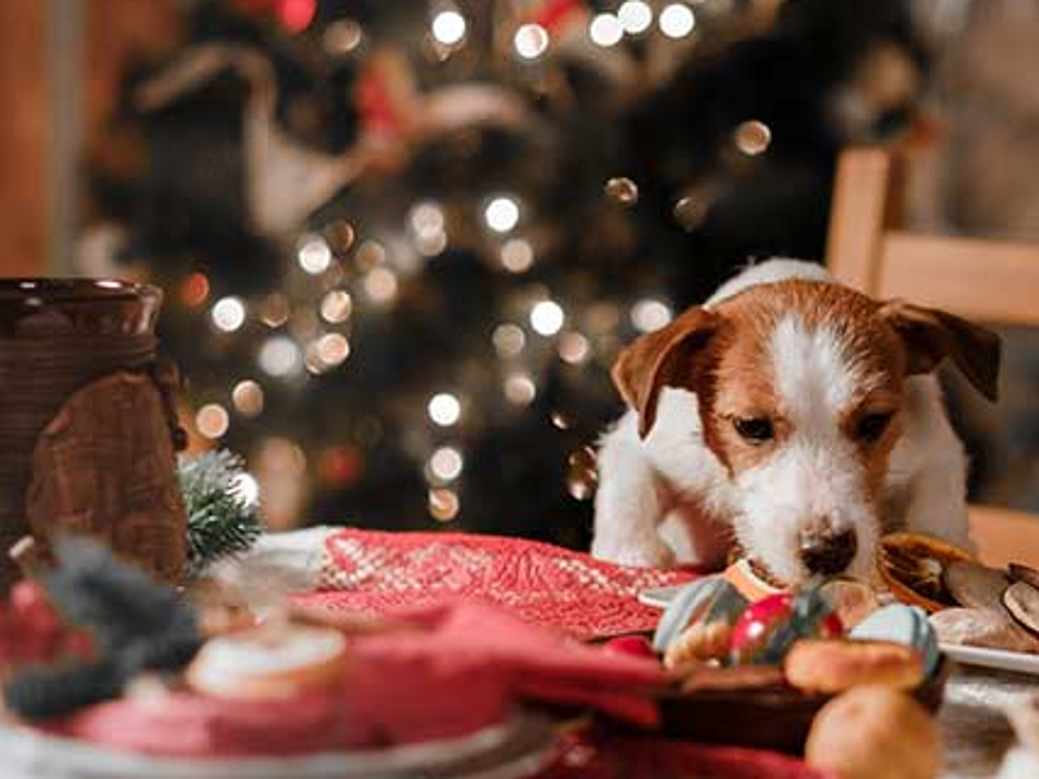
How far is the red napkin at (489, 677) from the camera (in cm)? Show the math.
Opposite edges: (355, 689), (659, 667)
Actual size: about 12.4 cm
Size in pixels = sqrt((659 - 355)^2 + (689 - 667)^2) = 305 px
Focal length: about 1990 px
Distance = focal length * actual size / size in pixels = 1990 * 12.4 / 305 = 80.9 cm
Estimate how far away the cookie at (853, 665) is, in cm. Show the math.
Opposite edges: (783, 667), (923, 667)
Actual size: about 6.3 cm
Size in pixels = 923 - 783 = 140 px
Distance = focal length * actual size / size in pixels = 1990 * 6.3 / 140 = 89.5 cm
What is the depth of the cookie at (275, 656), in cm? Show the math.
Opposite edges: (189, 665), (345, 665)
Actual size: about 6.2 cm
Size in pixels = 345 - 189 = 156 px
Distance = focal length * actual size / size in pixels = 1990 * 6.2 / 156 = 79.1 cm
